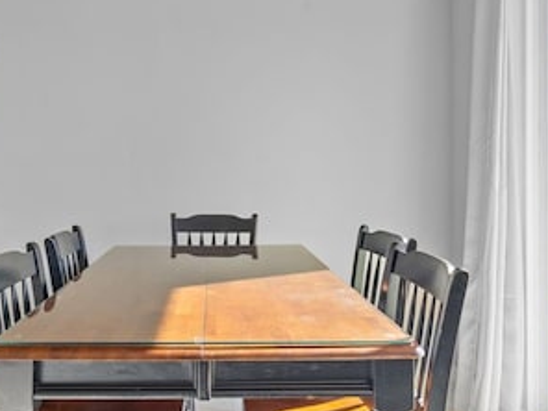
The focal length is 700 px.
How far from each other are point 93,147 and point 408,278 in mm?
2476

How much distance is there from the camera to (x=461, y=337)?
3560mm

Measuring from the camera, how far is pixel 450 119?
13.3 feet

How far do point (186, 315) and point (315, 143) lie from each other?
2.40m

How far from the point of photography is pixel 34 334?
1.53m

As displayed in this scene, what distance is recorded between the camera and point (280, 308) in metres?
1.85

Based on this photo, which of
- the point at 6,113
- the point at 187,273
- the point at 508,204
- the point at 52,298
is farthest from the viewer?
the point at 6,113

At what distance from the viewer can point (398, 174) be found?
4062 mm

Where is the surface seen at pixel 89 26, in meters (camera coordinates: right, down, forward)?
(-1.06, -1.02, 3.88)

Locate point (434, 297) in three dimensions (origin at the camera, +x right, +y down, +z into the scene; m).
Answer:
(0.38, 0.22, 1.75)

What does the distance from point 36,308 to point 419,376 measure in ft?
3.35

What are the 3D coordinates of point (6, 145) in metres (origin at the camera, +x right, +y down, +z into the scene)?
(-1.53, -0.34, 3.87)

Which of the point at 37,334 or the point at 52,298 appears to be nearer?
the point at 37,334

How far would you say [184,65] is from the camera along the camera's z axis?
393 centimetres

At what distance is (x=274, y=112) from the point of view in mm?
3988

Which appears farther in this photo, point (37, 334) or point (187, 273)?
point (187, 273)

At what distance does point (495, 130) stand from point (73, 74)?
2275 millimetres

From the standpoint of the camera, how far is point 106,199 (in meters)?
3.93

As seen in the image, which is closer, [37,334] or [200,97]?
[37,334]

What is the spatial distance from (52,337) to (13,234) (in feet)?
8.49

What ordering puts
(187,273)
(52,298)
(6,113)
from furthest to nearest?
(6,113)
(187,273)
(52,298)

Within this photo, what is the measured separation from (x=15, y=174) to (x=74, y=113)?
1.59 ft

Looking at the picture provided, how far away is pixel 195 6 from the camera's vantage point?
12.8 ft
